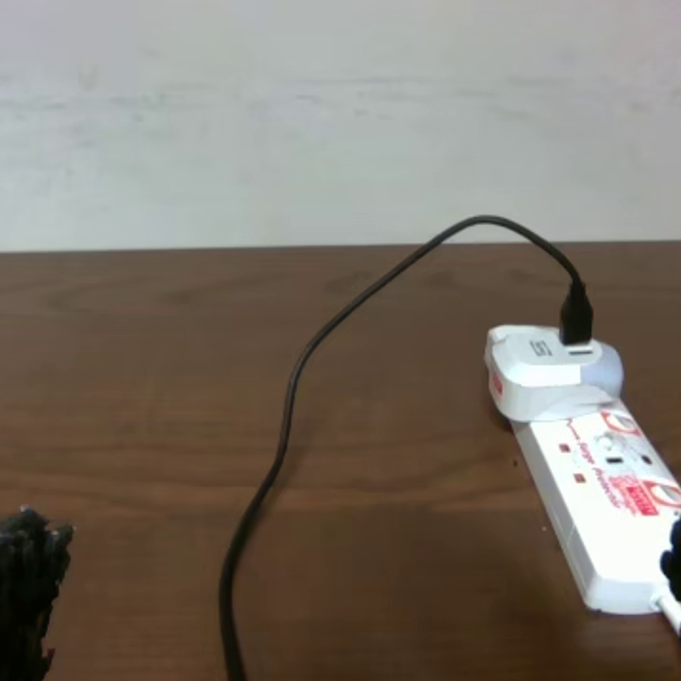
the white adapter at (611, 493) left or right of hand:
right
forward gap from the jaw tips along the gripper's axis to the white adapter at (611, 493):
0.168 meters
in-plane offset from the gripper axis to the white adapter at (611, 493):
right by 0.127 meters and down by 0.120 meters
